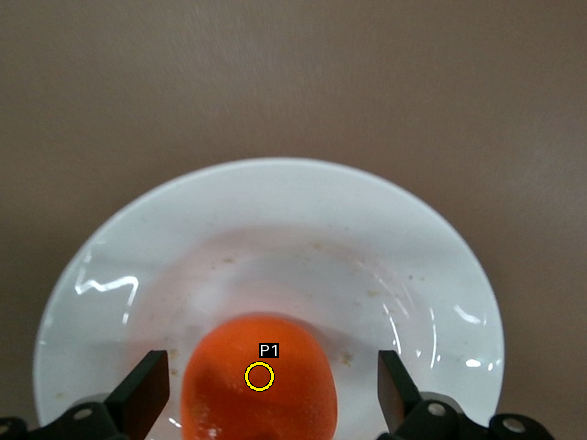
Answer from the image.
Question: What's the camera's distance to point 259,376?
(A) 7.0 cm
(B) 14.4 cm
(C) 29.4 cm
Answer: B

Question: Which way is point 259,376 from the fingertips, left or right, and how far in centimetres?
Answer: Left 0.5 cm.

